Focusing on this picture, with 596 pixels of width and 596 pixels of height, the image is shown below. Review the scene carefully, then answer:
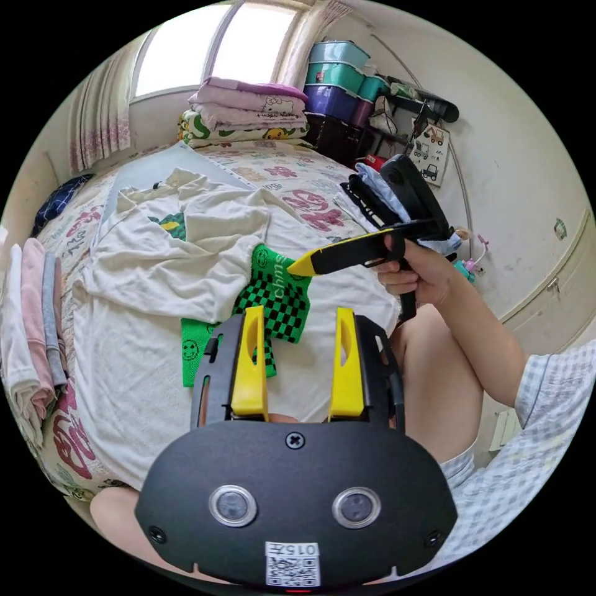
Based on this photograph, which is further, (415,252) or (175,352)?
(175,352)

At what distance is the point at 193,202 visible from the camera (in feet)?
1.13

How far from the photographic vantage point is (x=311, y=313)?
0.27 m

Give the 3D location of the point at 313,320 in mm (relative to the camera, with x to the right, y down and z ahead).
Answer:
(22, 27, 268)

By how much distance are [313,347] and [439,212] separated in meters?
0.23

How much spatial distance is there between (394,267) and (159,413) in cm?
32.5

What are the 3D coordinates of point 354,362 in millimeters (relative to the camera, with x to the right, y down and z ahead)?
(27, 29, 79)

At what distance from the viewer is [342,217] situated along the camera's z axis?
1.694 ft

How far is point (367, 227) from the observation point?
0.49 meters

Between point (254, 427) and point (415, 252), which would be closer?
point (254, 427)

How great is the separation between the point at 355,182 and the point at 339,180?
1.083ft

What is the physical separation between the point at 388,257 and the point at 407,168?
0.10 metres

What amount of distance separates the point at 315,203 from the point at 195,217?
1.326ft

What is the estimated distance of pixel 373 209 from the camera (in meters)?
0.48

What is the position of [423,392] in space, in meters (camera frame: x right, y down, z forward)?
(0.236, 0.169, 0.255)

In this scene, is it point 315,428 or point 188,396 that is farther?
point 188,396

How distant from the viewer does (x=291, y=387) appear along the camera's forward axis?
20.8cm

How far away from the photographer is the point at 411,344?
13.28 inches

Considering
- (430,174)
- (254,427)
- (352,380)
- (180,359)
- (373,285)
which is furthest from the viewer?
(430,174)

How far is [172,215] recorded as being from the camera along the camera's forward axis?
323 millimetres

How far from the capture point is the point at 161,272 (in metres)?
0.22

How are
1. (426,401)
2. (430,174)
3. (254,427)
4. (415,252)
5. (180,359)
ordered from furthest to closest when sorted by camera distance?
(430,174) > (426,401) > (180,359) > (415,252) > (254,427)

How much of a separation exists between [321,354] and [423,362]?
23.0 cm
